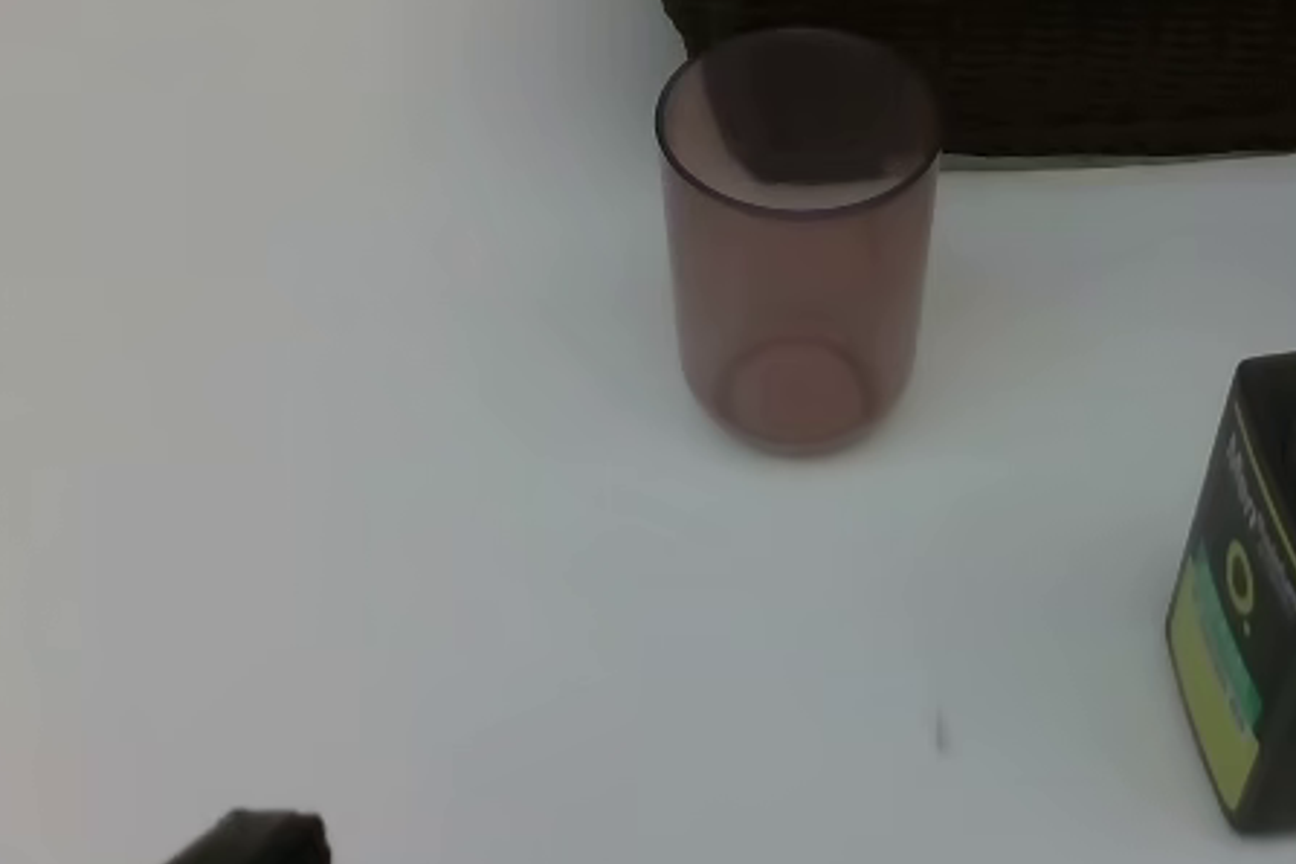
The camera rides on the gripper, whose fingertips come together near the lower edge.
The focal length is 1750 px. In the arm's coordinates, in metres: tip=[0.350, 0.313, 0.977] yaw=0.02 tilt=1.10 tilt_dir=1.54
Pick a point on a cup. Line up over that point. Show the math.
Cup: pixel (798, 236)
Going straight down, the gripper lands: below the picture
Gap right in the picture ≈ 0.006 m
Gap up in the picture ≈ 0.235 m
Picture right, in the arm's axes = (cos(yaw), sin(yaw)) = (cos(0.02), sin(0.02)) = (1.000, 0.020)
Picture up, in the arm's axes = (-sin(yaw), cos(yaw)) = (-0.020, 1.000)
Move = gap right × picture right + gap up × picture up = 0.006 × (1.000, 0.020) + 0.235 × (-0.020, 1.000) = (0.001, 0.235) m
Goal = tip + move = (0.350, 0.313) + (0.001, 0.235) = (0.351, 0.548) m
Distance to move = √(0.001² + 0.235²) = 0.235 m
Lined up already (within 0.02 m)? 0.235 ≥ 0.02, so no
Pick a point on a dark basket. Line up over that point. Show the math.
Dark basket: pixel (1114, 27)
Going straight down, the gripper lands: below the picture
Gap right in the picture ≈ 0.095 m
Gap up in the picture ≈ 0.347 m
Picture right, in the arm's axes = (cos(yaw), sin(yaw)) = (cos(0.02), sin(0.02)) = (1.000, 0.020)
Picture up, in the arm's axes = (-sin(yaw), cos(yaw)) = (-0.020, 1.000)
Move = gap right × picture right + gap up × picture up = 0.095 × (1.000, 0.020) + 0.347 × (-0.020, 1.000) = (0.088, 0.349) m
Goal = tip + move = (0.350, 0.313) + (0.088, 0.349) = (0.438, 0.662) m
Distance to move = √(0.088² + 0.349²) = 0.360 m
Lined up already (within 0.02 m)? 0.360 ≥ 0.02, so no
